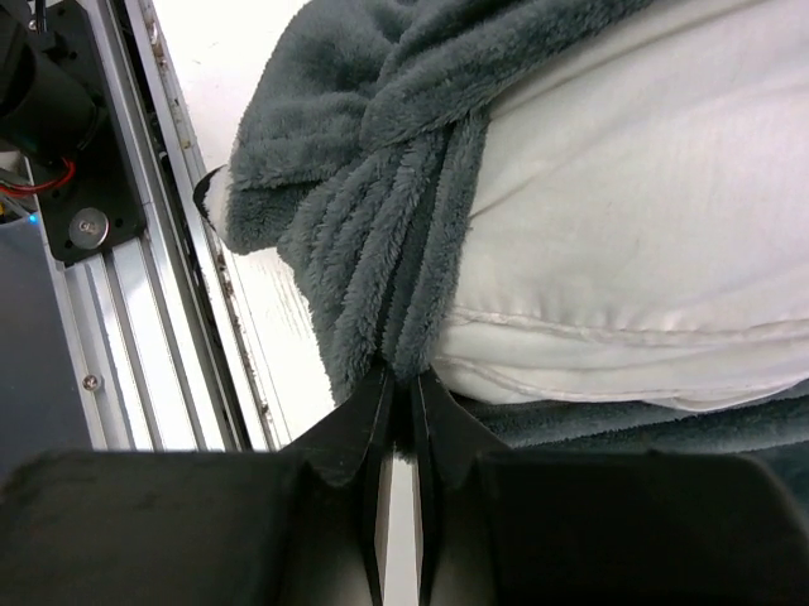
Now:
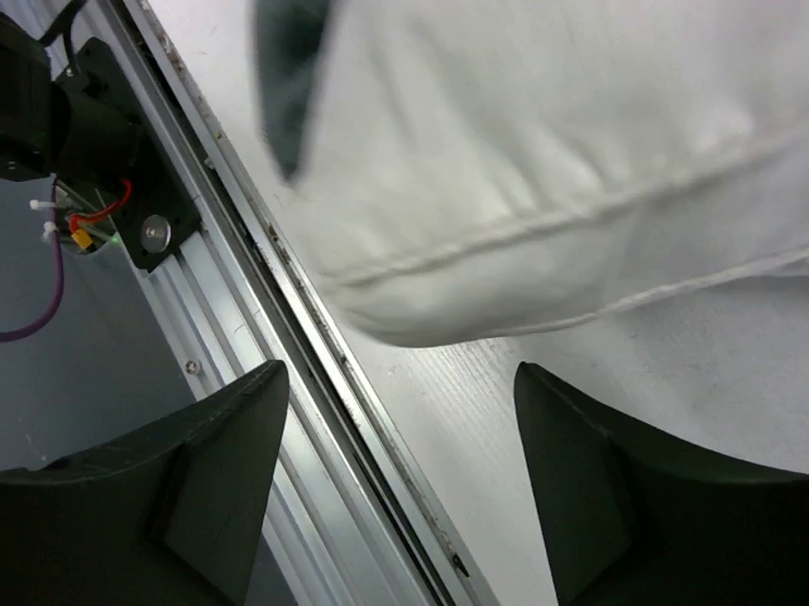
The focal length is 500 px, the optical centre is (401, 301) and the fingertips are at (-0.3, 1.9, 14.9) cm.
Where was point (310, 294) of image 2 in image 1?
[245, 334]
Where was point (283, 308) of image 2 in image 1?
[212, 343]
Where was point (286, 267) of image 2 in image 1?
[226, 300]
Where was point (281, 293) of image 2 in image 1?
[214, 326]
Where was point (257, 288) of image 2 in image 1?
[189, 313]
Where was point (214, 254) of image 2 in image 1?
[150, 265]
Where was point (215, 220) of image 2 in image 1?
[162, 231]
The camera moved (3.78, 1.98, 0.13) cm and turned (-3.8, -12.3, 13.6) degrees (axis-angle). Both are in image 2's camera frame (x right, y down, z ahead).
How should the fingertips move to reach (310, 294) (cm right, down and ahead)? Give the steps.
Match in image 1: (245, 334)
Lens distortion: small
With the camera's turn undone = (245, 334) rotated by (3.8, 12.3, -13.6) degrees = (364, 322)
Shift in x = 364 - 310 = 54 px
Pixels from centre = 364 - 401 = -37 px
Depth = (focal length * move right - pixels from centre * move ahead) / shift = (500 * 3.78 - (-37) * 0.13) / 54 = (1890 - (-4.81)) / 54 = 1894.81 / 54 = 35.1 cm
Right of the camera = (x - centre x) * depth / focal length = (310 - 401) * 35.1 / 500 = -6.4 cm
Down from the camera = (y - centre y) * depth / focal length = (294 - 301) * 35.1 / 500 = -0.5 cm
From the fingertips = (right, down, depth) - fingertips = (-6.4, -0.5, 35.1) - (-0.3, 1.9, 14.9) = (-6.1, -2.4, 20.2) cm
Between the fingers? no
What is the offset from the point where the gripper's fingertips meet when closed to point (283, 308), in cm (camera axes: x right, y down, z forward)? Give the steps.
Match in image 1: (212, 343)
Lens distortion: small
With the camera's turn undone = (212, 343) rotated by (3.8, 12.3, -13.6) degrees = (337, 337)
Shift in x = 337 - 283 = 54 px
Pixels from centre = 337 - 401 = -64 px
Depth = (focal length * move right - pixels from centre * move ahead) / shift = (500 * 3.78 - (-64) * 0.13) / 54 = (1890 - (-8.32)) / 54 = 1898.32 / 54 = 35.2 cm
Right of the camera = (x - centre x) * depth / focal length = (283 - 401) * 35.2 / 500 = -8.3 cm
Down from the camera = (y - centre y) * depth / focal length = (308 - 301) * 35.2 / 500 = 0.5 cm
From the fingertips = (right, down, depth) - fingertips = (-8.3, 0.5, 35.2) - (-0.3, 1.9, 14.9) = (-8.0, -1.4, 20.3) cm
Between the fingers? no
